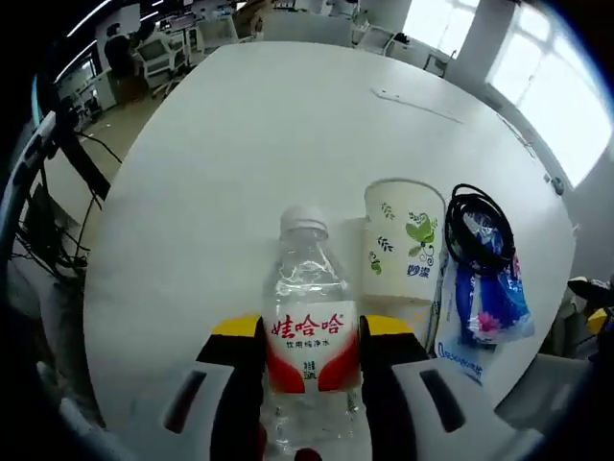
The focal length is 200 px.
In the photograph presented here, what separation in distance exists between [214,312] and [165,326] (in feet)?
0.158

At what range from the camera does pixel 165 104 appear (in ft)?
0.859

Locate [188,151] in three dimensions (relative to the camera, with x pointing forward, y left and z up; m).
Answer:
(0.202, 0.153, 0.096)

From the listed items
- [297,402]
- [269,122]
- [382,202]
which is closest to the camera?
[297,402]

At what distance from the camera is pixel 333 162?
0.216 metres

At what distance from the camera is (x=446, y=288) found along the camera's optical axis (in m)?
0.150

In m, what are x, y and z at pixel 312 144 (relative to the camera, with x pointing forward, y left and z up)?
(0.227, 0.001, 0.101)

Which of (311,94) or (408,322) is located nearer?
(408,322)

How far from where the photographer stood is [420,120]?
319 millimetres

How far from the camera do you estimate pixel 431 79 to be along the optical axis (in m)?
0.615

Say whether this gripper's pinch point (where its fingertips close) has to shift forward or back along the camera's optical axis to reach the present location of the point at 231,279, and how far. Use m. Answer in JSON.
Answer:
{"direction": "forward", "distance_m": 0.020}

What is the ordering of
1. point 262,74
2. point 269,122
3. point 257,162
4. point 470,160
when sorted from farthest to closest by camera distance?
point 262,74 > point 470,160 > point 269,122 > point 257,162

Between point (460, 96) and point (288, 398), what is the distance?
45.01 inches

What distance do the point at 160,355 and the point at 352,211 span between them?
215mm

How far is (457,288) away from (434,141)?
0.261 metres

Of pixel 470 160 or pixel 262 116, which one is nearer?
pixel 262 116

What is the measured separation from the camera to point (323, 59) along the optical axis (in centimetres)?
44.7

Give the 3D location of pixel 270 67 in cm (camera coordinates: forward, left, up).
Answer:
(36.3, 10.3, 38.5)

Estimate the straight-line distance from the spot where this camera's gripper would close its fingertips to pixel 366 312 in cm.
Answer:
5.1

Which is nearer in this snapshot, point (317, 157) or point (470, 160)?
point (317, 157)

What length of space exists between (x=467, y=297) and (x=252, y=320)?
18.8 cm

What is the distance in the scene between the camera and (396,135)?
0.268 m

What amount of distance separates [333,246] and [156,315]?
163 millimetres

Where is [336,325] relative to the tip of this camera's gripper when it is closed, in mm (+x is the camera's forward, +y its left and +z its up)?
(-37, -13, 5)

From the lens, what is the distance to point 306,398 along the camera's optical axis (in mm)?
72

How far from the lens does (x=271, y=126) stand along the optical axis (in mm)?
237

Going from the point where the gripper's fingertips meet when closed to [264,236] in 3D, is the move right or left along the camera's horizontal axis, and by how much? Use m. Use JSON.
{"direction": "left", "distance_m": 0.038}
